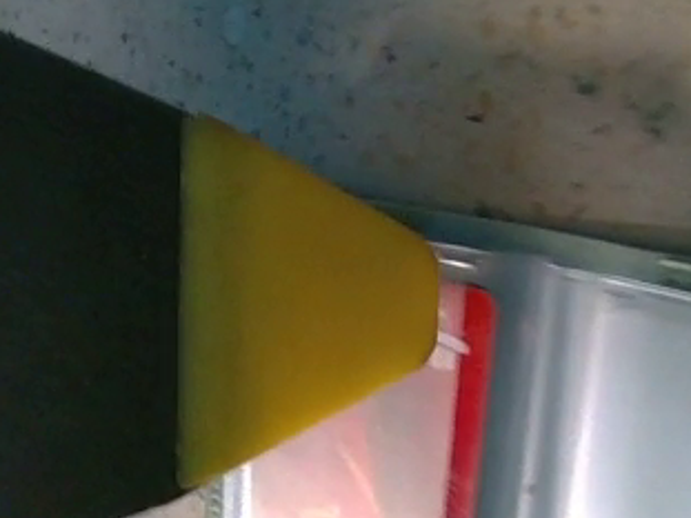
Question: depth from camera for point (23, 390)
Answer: It's roughly 0.077 m from the lens.

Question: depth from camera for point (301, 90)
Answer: It's roughly 0.174 m from the lens.

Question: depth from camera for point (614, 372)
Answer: It's roughly 0.127 m from the lens.

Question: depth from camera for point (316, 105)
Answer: It's roughly 0.171 m from the lens.

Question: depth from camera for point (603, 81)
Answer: It's roughly 0.131 m from the lens.

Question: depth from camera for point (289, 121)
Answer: It's roughly 0.177 m from the lens.

